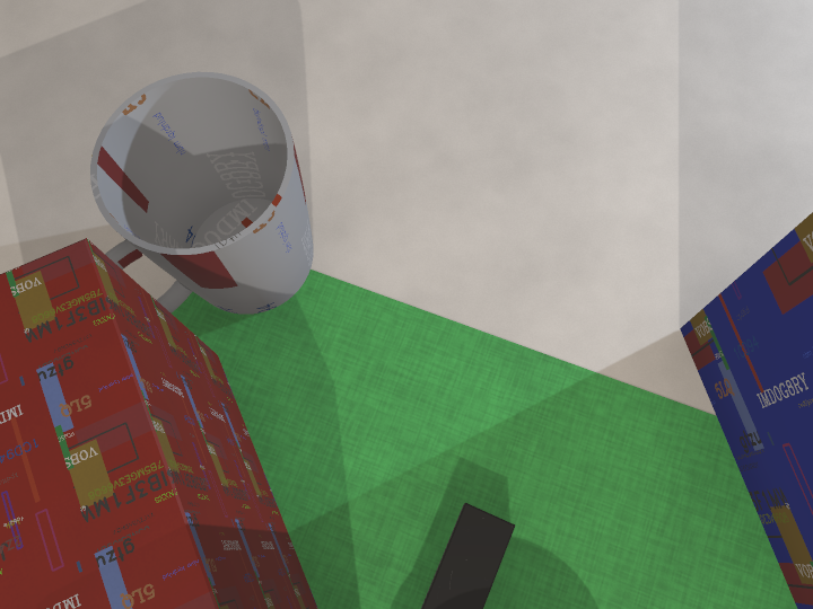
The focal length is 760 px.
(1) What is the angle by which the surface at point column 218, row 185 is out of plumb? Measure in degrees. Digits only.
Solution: 5
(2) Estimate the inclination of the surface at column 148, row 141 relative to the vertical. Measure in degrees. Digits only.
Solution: 3
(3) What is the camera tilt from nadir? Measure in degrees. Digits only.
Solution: 18
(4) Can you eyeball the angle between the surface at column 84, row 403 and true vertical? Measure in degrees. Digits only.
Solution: 90
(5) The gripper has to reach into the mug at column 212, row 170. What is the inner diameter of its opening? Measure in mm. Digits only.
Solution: 82
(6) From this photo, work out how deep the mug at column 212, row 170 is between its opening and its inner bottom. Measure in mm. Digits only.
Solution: 107
